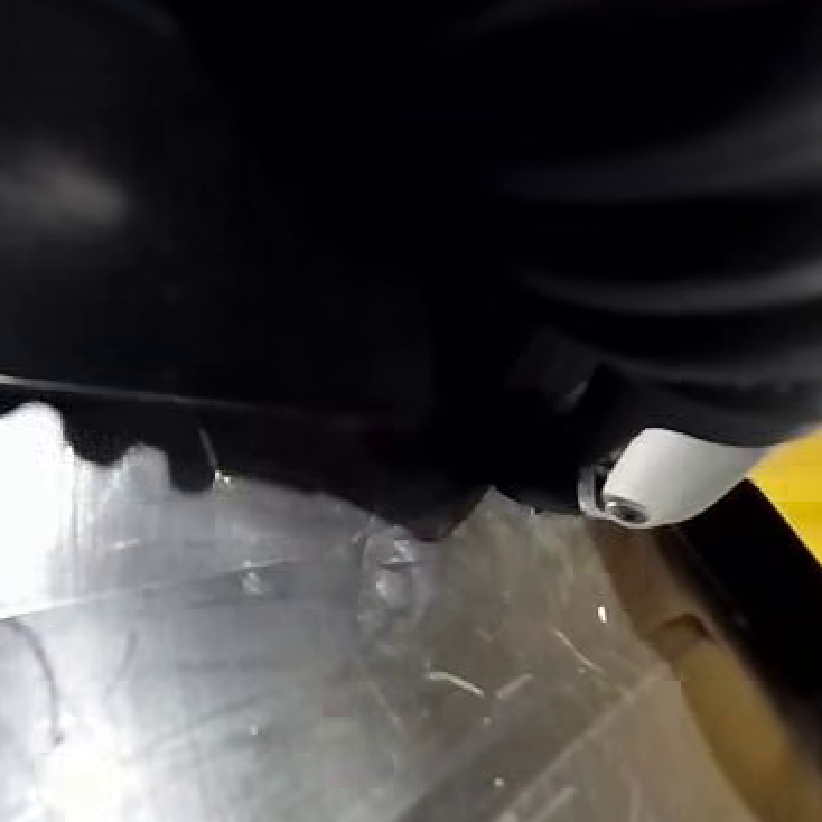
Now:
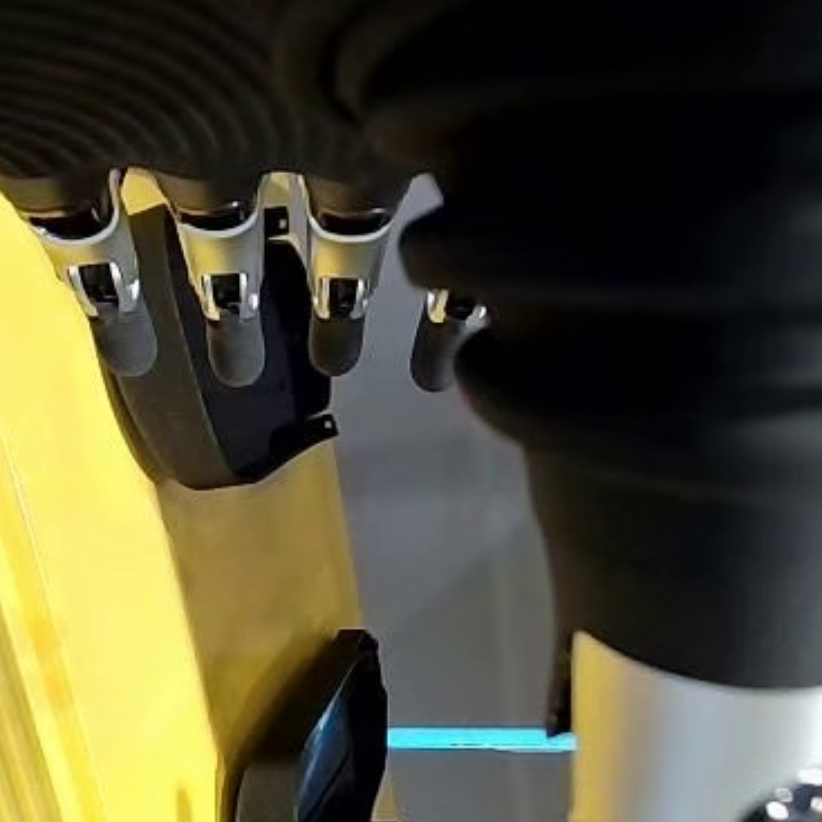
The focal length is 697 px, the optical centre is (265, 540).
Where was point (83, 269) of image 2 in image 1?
moved
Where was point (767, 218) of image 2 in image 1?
on the gripper
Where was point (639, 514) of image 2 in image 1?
on the gripper
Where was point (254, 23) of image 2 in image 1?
moved
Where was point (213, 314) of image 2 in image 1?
moved
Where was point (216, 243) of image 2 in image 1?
moved
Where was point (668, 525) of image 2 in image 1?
on the gripper
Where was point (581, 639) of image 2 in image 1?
on the gripper
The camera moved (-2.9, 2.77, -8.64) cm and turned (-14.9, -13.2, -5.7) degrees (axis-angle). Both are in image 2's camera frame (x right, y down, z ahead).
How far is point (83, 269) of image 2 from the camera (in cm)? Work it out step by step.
In image 1: it moved, so can't triangulate
Depth by eye ≈ 12.9 cm
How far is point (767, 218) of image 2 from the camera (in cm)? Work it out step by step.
In image 1: it moves with the camera, so can't triangulate
Depth by eye ≈ 4.3 cm
